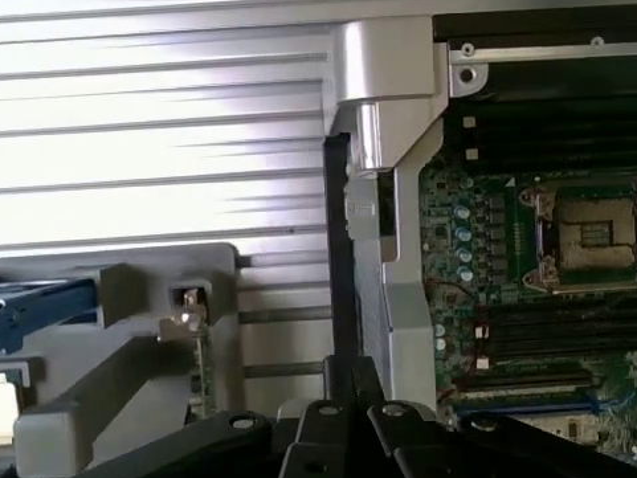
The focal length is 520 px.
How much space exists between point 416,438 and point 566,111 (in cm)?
31.4

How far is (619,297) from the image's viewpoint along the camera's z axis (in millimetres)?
358

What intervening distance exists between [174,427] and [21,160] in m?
0.215

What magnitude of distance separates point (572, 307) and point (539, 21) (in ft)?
0.740

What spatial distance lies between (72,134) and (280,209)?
15.5 centimetres

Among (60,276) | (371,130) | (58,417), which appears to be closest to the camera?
(371,130)

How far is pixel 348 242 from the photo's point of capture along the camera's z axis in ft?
1.147

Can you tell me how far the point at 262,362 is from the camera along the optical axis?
0.374 metres

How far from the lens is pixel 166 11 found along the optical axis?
1.167ft

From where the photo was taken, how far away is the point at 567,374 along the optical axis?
360mm

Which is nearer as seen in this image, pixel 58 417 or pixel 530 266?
pixel 58 417

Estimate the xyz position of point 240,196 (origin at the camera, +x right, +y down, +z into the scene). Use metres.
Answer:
(-0.055, -0.030, 0.366)

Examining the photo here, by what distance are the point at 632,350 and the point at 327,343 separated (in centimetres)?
21.0

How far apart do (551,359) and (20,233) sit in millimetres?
380

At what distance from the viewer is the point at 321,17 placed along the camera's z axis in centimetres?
35.8

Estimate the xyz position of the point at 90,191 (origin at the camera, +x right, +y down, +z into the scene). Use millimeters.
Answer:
(-161, -34, 362)

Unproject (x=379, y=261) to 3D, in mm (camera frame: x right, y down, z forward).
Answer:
(25, 9, 218)

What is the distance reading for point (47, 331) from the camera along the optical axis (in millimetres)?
360

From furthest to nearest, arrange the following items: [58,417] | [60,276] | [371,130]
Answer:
[60,276]
[58,417]
[371,130]

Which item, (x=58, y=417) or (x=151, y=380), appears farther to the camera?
(x=151, y=380)

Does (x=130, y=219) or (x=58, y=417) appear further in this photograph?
(x=130, y=219)

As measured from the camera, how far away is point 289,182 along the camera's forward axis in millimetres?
366

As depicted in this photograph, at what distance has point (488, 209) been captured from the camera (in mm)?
351
